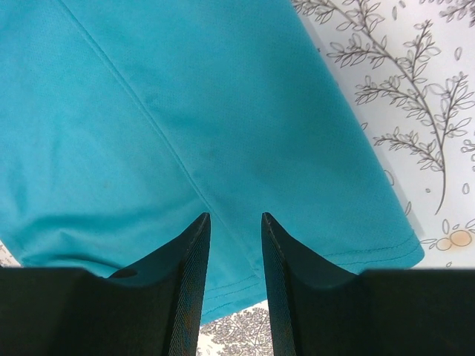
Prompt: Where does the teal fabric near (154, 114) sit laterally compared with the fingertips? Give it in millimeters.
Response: Left by 55 millimeters

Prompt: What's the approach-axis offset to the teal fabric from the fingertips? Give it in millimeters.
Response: About 78 millimeters

